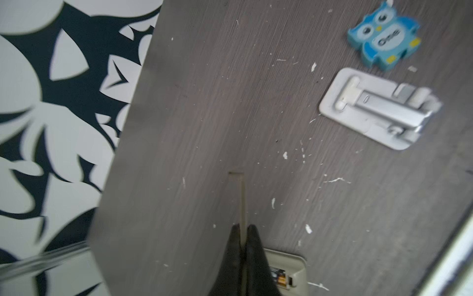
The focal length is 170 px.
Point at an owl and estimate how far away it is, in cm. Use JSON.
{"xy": [385, 38], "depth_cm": 20.1}
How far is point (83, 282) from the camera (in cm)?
55.4
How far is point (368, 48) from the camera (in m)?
0.209
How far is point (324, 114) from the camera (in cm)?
23.6
